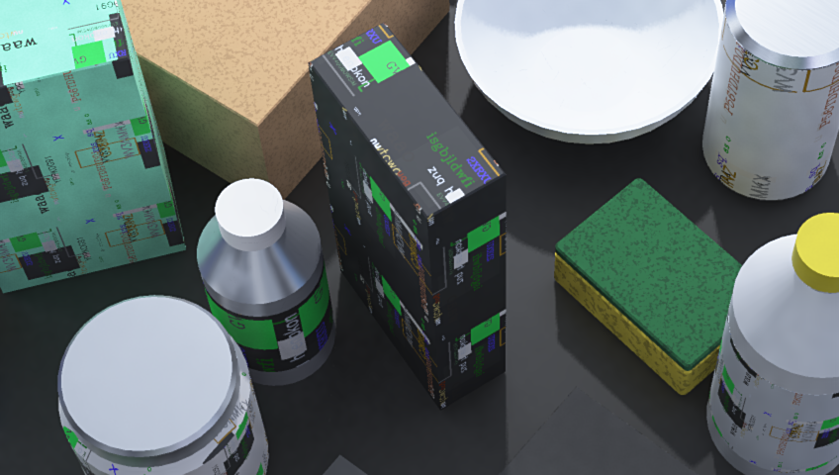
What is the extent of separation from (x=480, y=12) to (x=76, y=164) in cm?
24.4

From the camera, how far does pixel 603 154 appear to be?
94.5 centimetres

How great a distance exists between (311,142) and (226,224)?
0.487 feet

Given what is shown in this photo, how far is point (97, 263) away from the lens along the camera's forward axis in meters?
0.914

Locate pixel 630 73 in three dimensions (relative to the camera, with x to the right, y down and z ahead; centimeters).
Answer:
(11.3, -8.8, 96.5)

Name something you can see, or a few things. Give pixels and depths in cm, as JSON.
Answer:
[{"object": "jar", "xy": [159, 394], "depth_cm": 77.4}, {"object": "sponge", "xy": [651, 282], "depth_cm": 86.7}]

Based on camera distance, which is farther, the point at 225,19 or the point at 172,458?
the point at 225,19

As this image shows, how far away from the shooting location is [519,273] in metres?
0.910

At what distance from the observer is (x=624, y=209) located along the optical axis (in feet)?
2.915

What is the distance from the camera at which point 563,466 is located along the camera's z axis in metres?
0.831

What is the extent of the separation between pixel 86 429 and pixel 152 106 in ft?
0.729

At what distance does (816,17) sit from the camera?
0.833m

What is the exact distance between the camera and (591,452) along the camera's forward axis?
0.834m

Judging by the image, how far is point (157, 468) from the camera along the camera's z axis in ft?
2.538

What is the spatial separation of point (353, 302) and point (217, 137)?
10.8cm

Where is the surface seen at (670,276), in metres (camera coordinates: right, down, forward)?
(0.121, 0.019, 0.868)

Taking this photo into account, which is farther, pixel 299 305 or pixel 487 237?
pixel 299 305

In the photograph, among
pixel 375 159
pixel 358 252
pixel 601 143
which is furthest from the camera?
pixel 601 143
